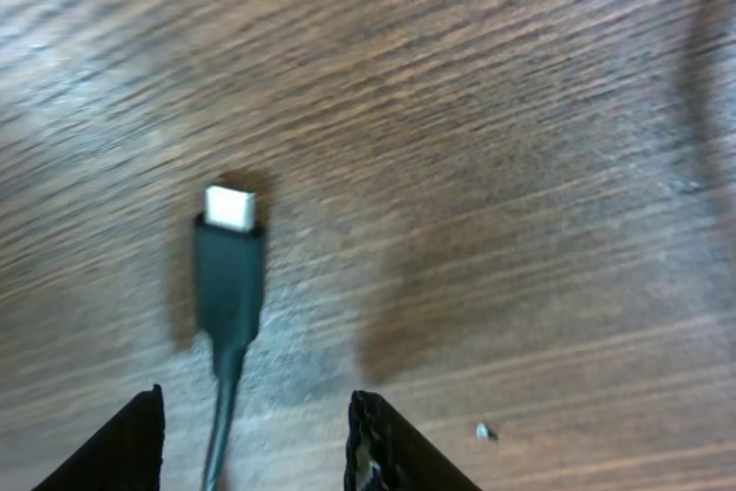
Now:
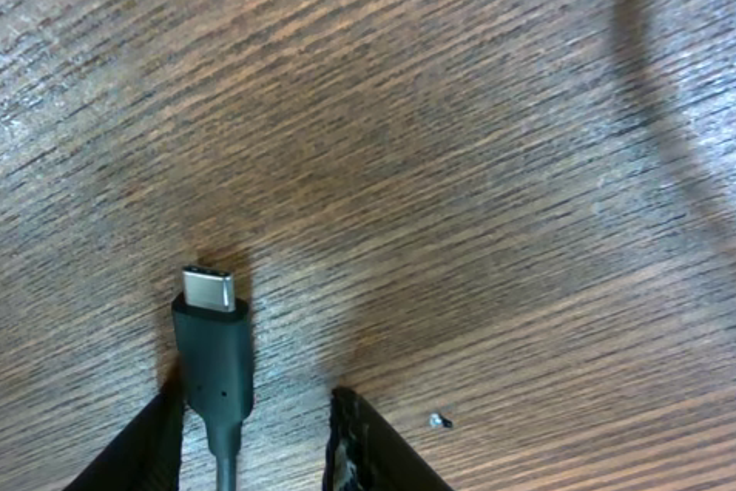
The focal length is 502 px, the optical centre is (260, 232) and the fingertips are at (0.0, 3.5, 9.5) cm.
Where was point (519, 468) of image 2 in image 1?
[554, 486]
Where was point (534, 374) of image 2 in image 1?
[581, 400]
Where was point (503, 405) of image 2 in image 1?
[548, 426]
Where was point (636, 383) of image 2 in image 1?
[678, 420]
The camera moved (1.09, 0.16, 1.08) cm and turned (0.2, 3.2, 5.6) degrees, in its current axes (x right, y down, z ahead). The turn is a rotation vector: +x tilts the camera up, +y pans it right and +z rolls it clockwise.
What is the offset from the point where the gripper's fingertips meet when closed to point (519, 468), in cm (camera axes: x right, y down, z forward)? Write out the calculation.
In image 1: (554, 486)
Lens distortion: small, but the point shifts too little to triangulate reliably
Estimated depth ≈ 10.2 cm
Right of the camera = (x - centre x) * depth / focal length = (519 - 260) * 10.2 / 502 = 5.3 cm
Down from the camera = (y - centre y) * depth / focal length = (468 - 232) * 10.2 / 502 = 4.8 cm
From the fingertips = (right, down, depth) - fingertips = (5.3, 4.8, 10.2) - (0.0, 3.5, 9.5) = (5.3, 1.3, 0.7) cm
If I closed now, would that point be between the fingertips? no
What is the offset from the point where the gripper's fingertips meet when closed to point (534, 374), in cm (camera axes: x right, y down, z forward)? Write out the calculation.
In image 1: (581, 400)
Lens distortion: small, but the point shifts too little to triangulate reliably
Estimated depth ≈ 8.9 cm
Right of the camera = (x - centre x) * depth / focal length = (534 - 260) * 8.9 / 502 = 4.9 cm
Down from the camera = (y - centre y) * depth / focal length = (374 - 232) * 8.9 / 502 = 2.5 cm
From the fingertips = (right, down, depth) - fingertips = (4.9, 2.5, 8.9) - (0.0, 3.5, 9.5) = (4.9, -1.0, -0.6) cm
If I closed now, would that point be between the fingertips? maybe
